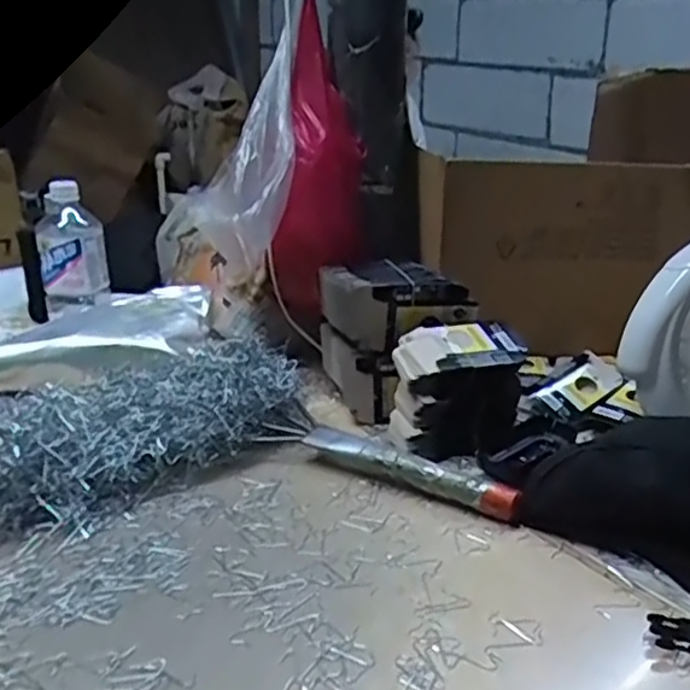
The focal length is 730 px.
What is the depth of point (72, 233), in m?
0.884
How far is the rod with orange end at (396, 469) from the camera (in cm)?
65.3
